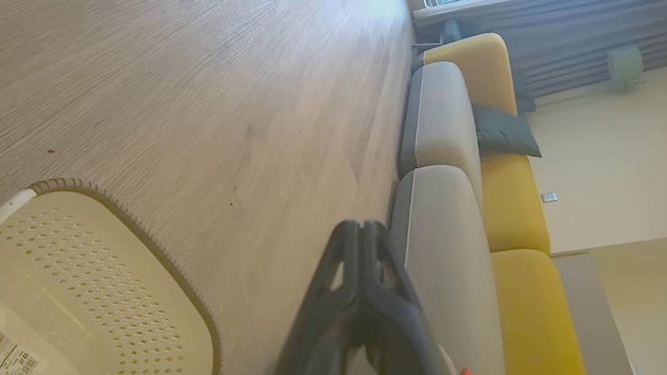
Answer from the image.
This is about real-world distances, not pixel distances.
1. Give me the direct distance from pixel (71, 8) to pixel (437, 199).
1.40 m
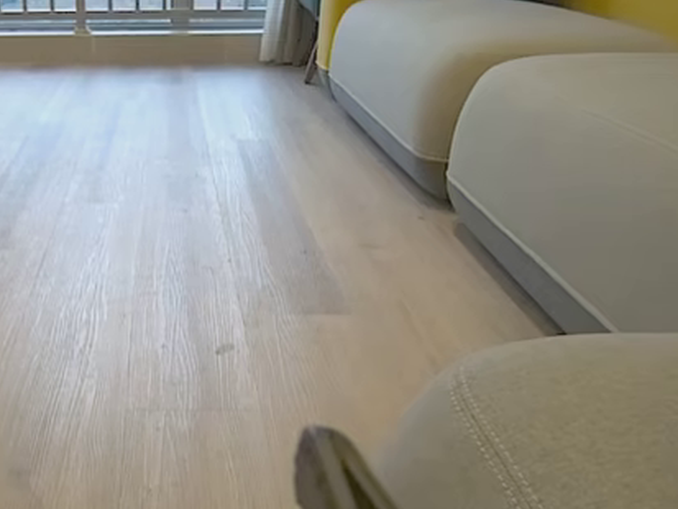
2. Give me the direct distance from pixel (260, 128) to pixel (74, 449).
1.71 m
